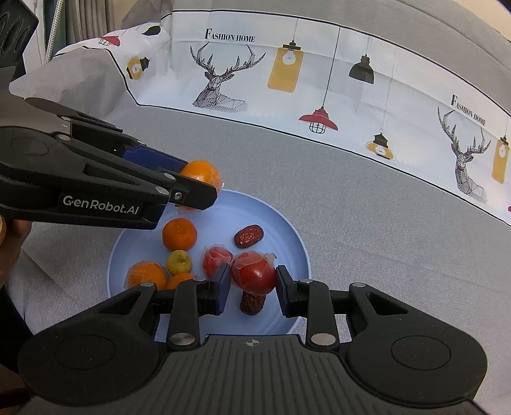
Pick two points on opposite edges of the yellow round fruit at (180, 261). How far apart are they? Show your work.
Real size ~ 2.6 cm
Endpoints: (165, 264), (191, 259)
Size in the image = sqrt((191 - 165)**2 + (264 - 259)**2) = 26 px
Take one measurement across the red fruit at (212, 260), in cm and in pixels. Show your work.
Real size ~ 3.0 cm
Endpoints: (203, 268), (227, 249)
Size in the image = sqrt((227 - 203)**2 + (268 - 249)**2) = 31 px
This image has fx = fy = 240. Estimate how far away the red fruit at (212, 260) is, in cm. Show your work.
Distance from the camera = focal length * real size / size in the image = 240 * 3.0 / 31 = 23.2 cm
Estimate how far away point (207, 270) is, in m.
0.218
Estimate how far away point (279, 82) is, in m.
0.466
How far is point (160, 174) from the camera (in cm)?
12.1
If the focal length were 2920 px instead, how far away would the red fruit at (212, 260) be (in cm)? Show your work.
Distance from the camera = focal length * real size / size in the image = 2920 * 3.0 / 31 = 282.6 cm
